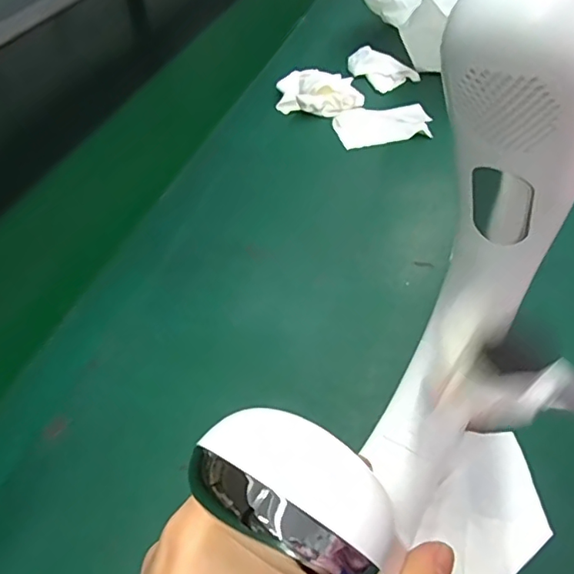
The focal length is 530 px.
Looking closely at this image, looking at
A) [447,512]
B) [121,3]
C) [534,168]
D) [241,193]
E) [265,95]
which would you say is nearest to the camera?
[534,168]

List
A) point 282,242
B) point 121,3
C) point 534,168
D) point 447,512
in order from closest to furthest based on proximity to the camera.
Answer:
1. point 534,168
2. point 447,512
3. point 282,242
4. point 121,3

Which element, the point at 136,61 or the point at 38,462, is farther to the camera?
the point at 136,61

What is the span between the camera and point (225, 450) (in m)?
0.116

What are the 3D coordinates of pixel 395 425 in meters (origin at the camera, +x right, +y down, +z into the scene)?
(0.058, 0.074, 0.284)

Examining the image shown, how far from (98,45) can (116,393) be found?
1822 mm

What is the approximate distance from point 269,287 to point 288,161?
167mm

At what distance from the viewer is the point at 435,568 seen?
164 millimetres

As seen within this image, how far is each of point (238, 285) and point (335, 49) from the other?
0.422 meters

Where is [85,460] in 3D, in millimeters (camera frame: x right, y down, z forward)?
(-112, 96, 296)

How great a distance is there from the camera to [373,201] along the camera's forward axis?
45.3cm

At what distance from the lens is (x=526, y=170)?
19.7cm

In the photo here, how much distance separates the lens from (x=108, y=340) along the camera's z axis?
1.137 feet

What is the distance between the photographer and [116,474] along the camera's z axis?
289 millimetres

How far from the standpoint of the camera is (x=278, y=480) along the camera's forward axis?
108 mm

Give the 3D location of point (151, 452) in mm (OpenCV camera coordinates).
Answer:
(-75, 92, 296)

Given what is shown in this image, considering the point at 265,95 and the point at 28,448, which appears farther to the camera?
the point at 265,95

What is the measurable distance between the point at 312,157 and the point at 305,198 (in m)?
0.065

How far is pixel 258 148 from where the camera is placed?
0.527 m

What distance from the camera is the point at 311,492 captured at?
0.109m

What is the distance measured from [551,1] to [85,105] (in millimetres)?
2014

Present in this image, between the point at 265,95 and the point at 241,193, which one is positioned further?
the point at 265,95

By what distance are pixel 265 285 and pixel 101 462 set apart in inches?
6.58
